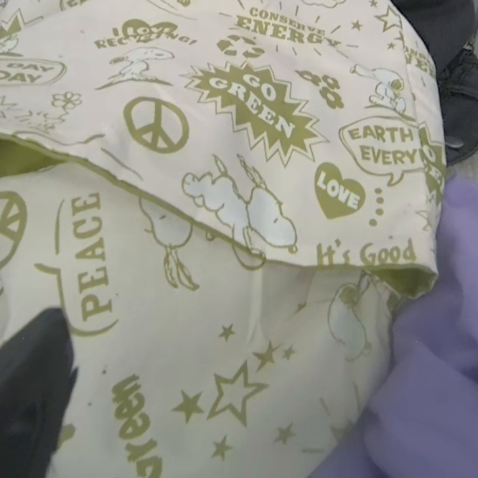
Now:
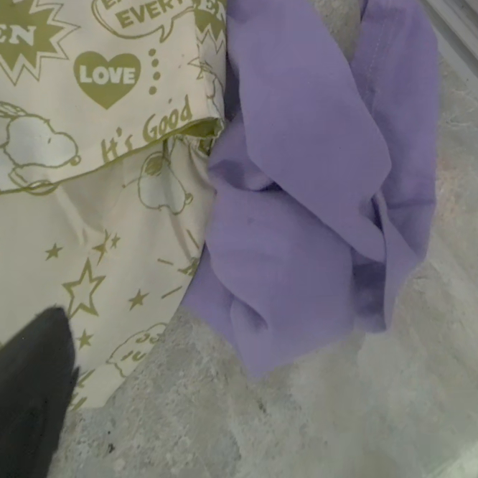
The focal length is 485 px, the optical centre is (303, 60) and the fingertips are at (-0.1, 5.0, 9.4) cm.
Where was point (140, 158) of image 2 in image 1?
[337, 281]
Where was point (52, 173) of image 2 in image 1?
[269, 249]
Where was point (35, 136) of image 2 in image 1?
[266, 211]
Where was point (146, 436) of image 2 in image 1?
out of view
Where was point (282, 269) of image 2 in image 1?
[477, 469]
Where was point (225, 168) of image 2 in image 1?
[422, 333]
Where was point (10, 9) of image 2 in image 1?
[281, 104]
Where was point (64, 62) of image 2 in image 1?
[310, 163]
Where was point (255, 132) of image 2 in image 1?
[477, 306]
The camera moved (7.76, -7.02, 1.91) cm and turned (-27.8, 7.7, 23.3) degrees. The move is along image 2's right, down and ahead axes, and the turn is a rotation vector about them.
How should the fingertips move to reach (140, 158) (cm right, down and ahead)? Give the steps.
Match in image 1: (337, 281)
Lens distortion: small
Without the rotation = (337, 281) rotated by (27.8, -7.7, -23.3) degrees = (304, 22)
Disparity in x = 304 - 140 = 164 px
Pixels from centre = 304 - 303 = 1 px
Depth = (focal length * move right - pixels from centre * move ahead) / disparity = (485 * 7.76 - 1 * 1.91) / 164 = (3763.6 - 1.91) / 164 = 3761.69 / 164 = 22.9 cm
Right of the camera: about -7.7 cm
Down from the camera: about 4.3 cm
Offset = (right, down, depth) - fingertips = (-7.7, 4.3, 22.9) - (-0.1, 5.0, 9.4) = (-7.6, -0.7, 13.5) cm
If I closed now, would that point be between the fingertips? no
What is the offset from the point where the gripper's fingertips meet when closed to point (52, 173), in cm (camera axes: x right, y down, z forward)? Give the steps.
Match in image 1: (269, 249)
Lens distortion: small
Without the rotation = (269, 249) rotated by (27.8, -7.7, -23.3) degrees = (235, 22)
Disparity in x = 235 - 52 = 183 px
Pixels from centre = 235 - 303 = -68 px
Depth = (focal length * move right - pixels from centre * move ahead) / disparity = (485 * 7.76 - (-68) * 1.91) / 183 = (3763.6 - (-129.88)) / 183 = 3893.48 / 183 = 21.3 cm
Right of the camera: about -11.0 cm
Down from the camera: about 4.6 cm
Offset = (right, down, depth) - fingertips = (-11.0, 4.6, 21.3) - (-0.1, 5.0, 9.4) = (-10.9, -0.4, 11.9) cm
If I closed now, would that point be between the fingertips? no
